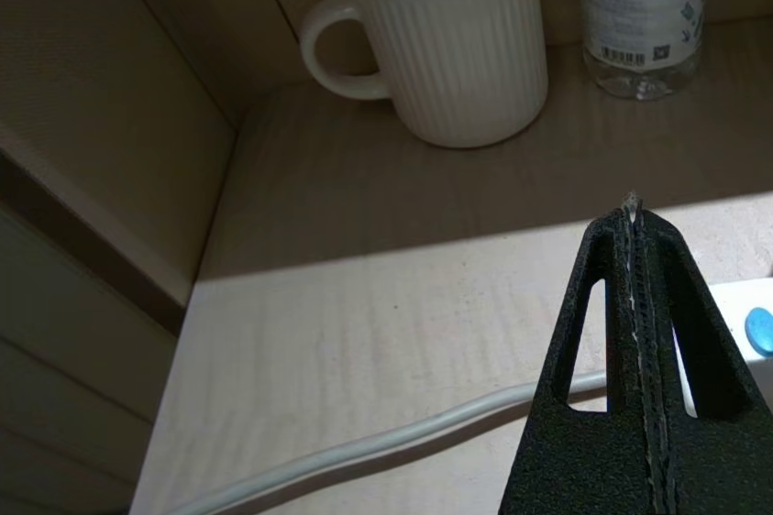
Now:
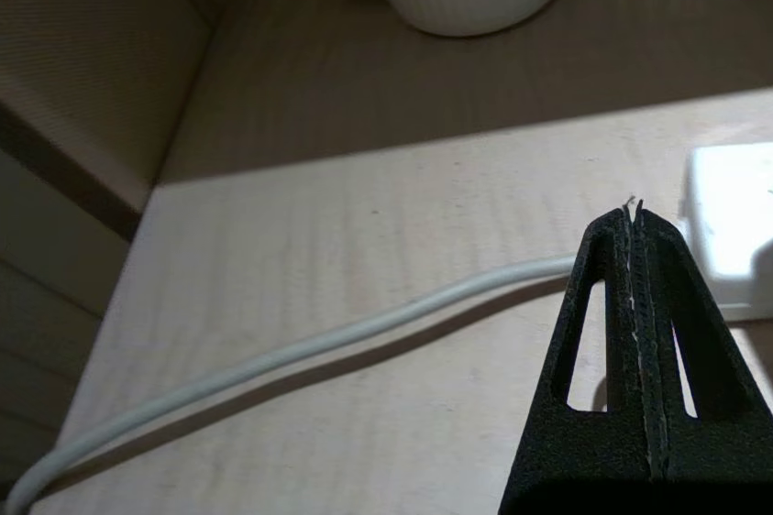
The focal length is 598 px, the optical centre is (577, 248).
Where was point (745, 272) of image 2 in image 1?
hidden
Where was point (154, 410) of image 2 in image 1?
[217, 486]
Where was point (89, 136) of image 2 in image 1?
[143, 241]
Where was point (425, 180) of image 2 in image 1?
[437, 278]
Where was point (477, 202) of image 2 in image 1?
[483, 298]
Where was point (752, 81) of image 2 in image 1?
[706, 193]
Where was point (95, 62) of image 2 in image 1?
[146, 176]
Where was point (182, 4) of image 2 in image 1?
[211, 113]
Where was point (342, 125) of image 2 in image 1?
[361, 227]
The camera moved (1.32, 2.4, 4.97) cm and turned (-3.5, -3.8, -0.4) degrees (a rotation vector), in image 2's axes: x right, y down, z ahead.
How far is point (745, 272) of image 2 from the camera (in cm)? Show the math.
Match in image 1: hidden, so can't triangulate
Estimated depth ≈ 16.7 cm
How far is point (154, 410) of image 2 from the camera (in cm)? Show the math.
Match in image 1: (217, 486)
Lens distortion: small
Without the rotation = (217, 486) rotated by (3.5, 3.8, 0.4) degrees = (275, 435)
Disparity in x = 275 − 154 = 121 px
Pixels from centre = 275 − 577 = -302 px
Depth = (focal length × move right − pixels from centre × move ahead) / disparity = (598 × 1.32 − (-302) × 4.97) / 121 = (789.36 − (-1500.94)) / 121 = 2290.3 / 121 = 18.9 cm
